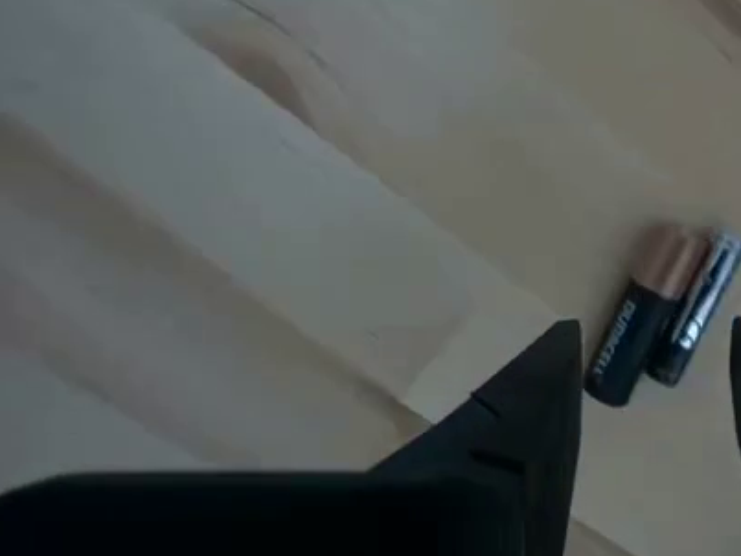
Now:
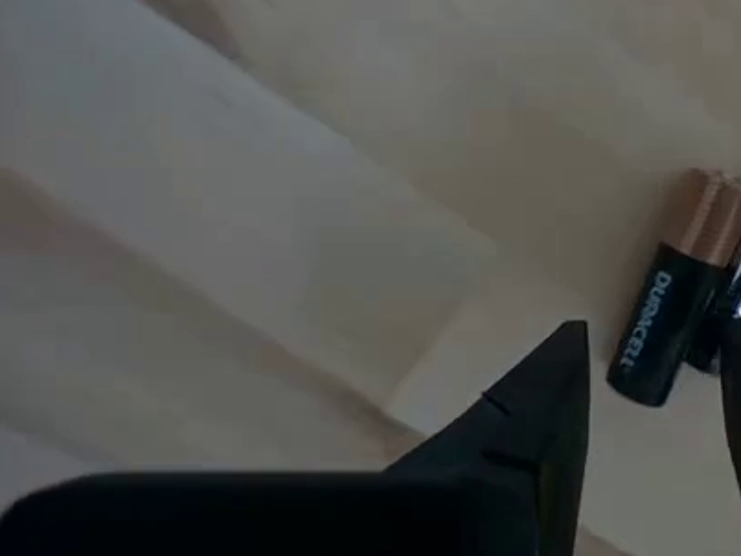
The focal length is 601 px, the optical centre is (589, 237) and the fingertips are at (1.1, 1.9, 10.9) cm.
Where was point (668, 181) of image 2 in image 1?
[636, 230]
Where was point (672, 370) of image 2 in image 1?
[632, 379]
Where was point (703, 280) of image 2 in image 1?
[658, 311]
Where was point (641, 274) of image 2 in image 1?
[612, 300]
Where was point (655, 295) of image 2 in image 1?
[622, 319]
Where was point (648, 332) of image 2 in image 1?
[615, 348]
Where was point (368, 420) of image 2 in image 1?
[385, 406]
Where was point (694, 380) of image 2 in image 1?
[651, 387]
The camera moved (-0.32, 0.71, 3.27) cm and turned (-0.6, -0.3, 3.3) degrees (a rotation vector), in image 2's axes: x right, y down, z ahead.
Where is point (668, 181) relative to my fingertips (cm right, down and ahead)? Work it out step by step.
In image 1: (636, 230)
Lens distortion: small
Corrected for the turn = (636, 230) rotated by (0.6, 0.3, -3.3) degrees = (639, 221)
Parallax in y = 221 - 181 = 40 px
Pixels from centre = 221 - 237 = -16 px
Depth = (focal length * move down - pixels from centre * move ahead) / parallax = (601 * 0.71 - (-16) * 3.27) / 40 = (426.71 - (-52.32)) / 40 = 479.03 / 40 = 12.0 cm
Right of the camera = (x - centre x) * depth / focal length = (668 - 589) * 12.0 / 601 = 1.6 cm
Down from the camera = (y - centre y) * depth / focal length = (181 - 237) * 12.0 / 601 = -1.1 cm
From the fingertips = (right, down, depth) - fingertips = (1.6, -1.1, 12.0) - (1.1, 1.9, 10.9) = (0.5, -3.0, 1.1) cm
Would the fingertips close on that exact spot? no
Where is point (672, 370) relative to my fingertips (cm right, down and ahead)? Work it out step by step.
In image 1: (632, 379)
Lens distortion: small
Corrected for the turn = (632, 379) rotated by (0.6, 0.3, -3.3) degrees = (643, 370)
Parallax in x = 643 - 672 = -29 px
Pixels from centre = 643 - 589 = 54 px
Depth = (focal length * move right - pixels from centre * move ahead) / parallax = (601 * (-0.32) - 54 * 3.27) / (-29) = (-192.32 - 176.58) / (-29) = -368.9 / (-29) = 12.7 cm
Right of the camera = (x - centre x) * depth / focal length = (672 - 589) * 12.7 / 601 = 1.8 cm
Down from the camera = (y - centre y) * depth / focal length = (370 - 237) * 12.7 / 601 = 2.8 cm
From the fingertips = (right, down, depth) - fingertips = (1.8, 2.8, 12.7) - (1.1, 1.9, 10.9) = (0.7, 0.9, 1.8) cm
Would the fingertips close on that exact spot? maybe
